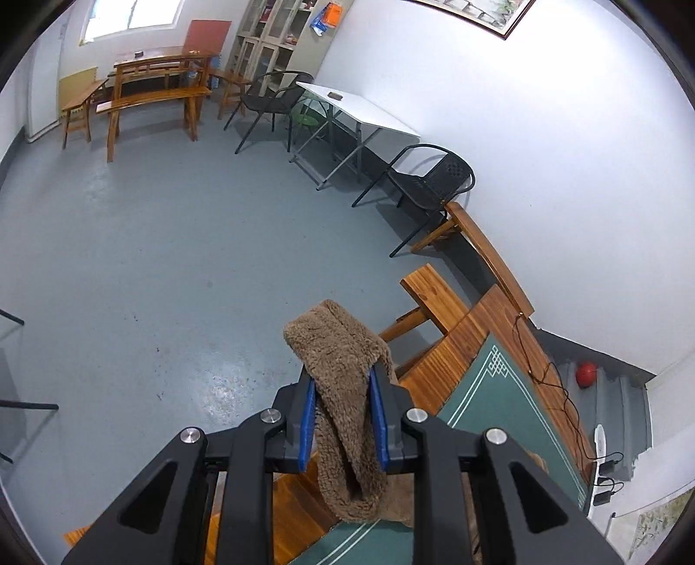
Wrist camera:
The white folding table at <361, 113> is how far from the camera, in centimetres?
146.1 centimetres

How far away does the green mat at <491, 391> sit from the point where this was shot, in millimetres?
451 millimetres

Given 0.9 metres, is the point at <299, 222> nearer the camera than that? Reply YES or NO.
NO

